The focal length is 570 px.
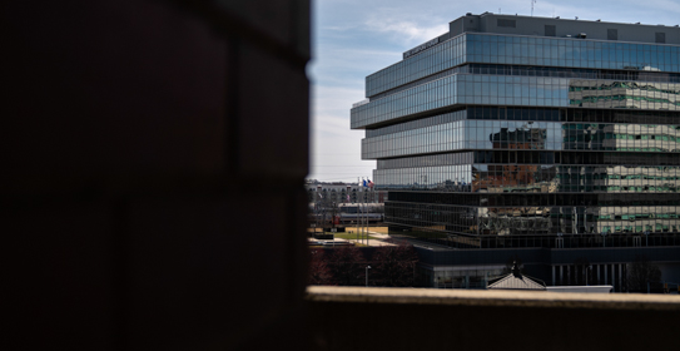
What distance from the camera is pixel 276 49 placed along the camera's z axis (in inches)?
75.6

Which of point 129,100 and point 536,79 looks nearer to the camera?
point 129,100

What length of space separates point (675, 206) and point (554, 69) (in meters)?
19.1

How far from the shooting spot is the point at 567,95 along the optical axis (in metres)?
57.2

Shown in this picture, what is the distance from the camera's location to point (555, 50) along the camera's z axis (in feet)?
193

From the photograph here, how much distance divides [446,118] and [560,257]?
1847cm

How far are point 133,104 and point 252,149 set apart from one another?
0.55 meters

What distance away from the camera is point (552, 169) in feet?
181

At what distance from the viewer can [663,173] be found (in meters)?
57.5

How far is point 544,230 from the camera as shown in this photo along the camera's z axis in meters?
53.9

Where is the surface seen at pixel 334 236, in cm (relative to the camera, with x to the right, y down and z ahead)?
(-56, 747, 7041)

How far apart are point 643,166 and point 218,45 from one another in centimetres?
6387

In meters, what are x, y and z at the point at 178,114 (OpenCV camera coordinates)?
(-0.38, -0.14, 1.40)

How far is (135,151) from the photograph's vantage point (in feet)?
4.11

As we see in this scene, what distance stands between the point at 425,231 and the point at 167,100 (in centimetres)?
6224

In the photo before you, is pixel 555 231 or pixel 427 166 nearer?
pixel 555 231

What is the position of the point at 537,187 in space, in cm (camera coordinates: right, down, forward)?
(1932, 115, 5467)

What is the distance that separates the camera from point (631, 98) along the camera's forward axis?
58.1 meters

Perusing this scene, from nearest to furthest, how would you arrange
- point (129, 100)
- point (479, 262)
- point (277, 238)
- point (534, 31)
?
point (129, 100), point (277, 238), point (479, 262), point (534, 31)

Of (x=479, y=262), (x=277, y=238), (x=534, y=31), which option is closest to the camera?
(x=277, y=238)

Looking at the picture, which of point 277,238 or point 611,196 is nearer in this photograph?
point 277,238

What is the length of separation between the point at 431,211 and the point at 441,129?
885 cm

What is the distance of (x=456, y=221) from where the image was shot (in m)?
56.2
